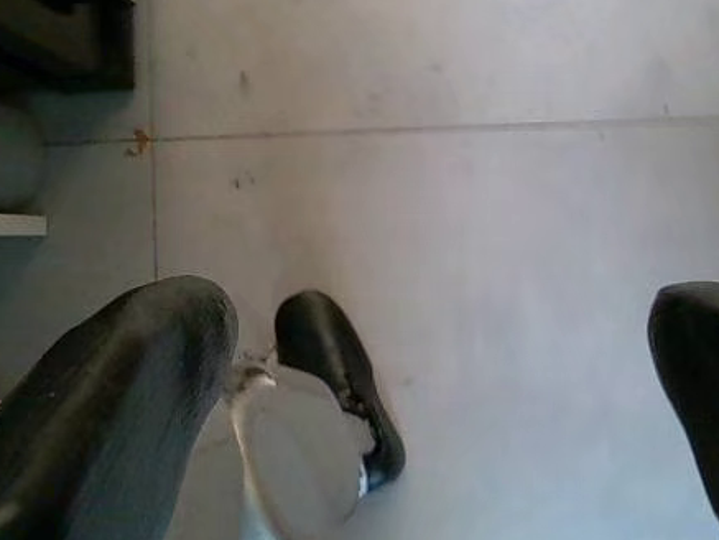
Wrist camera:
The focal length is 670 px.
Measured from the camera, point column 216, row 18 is 62 cm away.
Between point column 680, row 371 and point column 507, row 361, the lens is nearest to point column 680, row 371.
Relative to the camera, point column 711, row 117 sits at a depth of 58 cm.
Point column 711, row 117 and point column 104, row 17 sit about 56 cm from each other.
